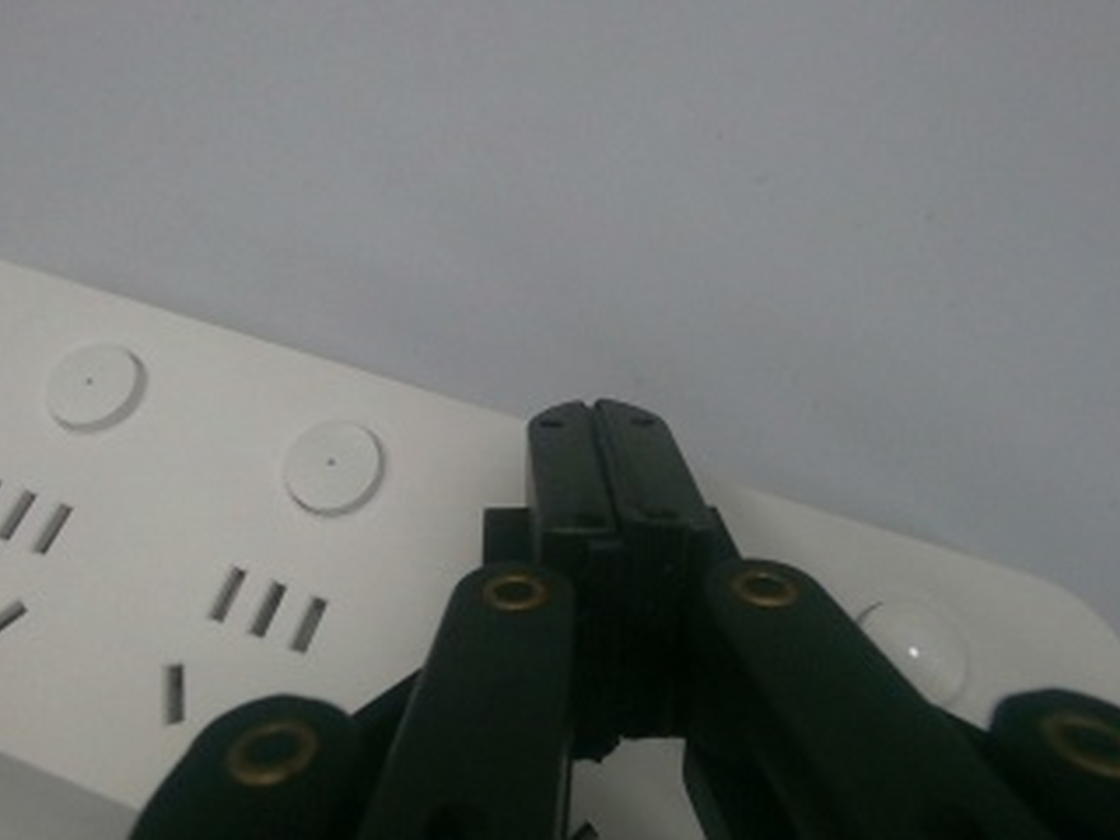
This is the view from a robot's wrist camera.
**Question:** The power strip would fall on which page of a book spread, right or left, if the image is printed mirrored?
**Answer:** Right.

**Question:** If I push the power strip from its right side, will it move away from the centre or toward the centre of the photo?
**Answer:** Away from the centre.

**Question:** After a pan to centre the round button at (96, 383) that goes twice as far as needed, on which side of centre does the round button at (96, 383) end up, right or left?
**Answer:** Right.

